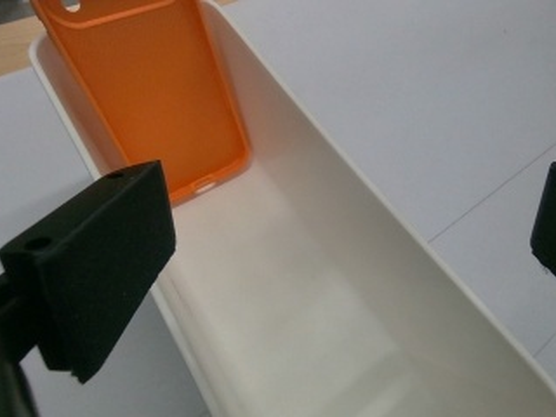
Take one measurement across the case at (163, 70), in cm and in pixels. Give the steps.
Physical size: about 7.5 cm
Edges: (95, 109), (212, 43)
Size in pixels = sqrt((212 - 95)^2 + (109 - 43)^2) = 134 px
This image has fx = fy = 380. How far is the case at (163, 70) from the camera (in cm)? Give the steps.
Depth = focal length * physical size / size in pixels = 380 * 7.5 / 134 = 21.3 cm
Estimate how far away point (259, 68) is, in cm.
19.6
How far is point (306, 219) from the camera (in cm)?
24.4
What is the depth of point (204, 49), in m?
0.221
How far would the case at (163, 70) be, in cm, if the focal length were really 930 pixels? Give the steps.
Depth = focal length * physical size / size in pixels = 930 * 7.5 / 134 = 52.1 cm
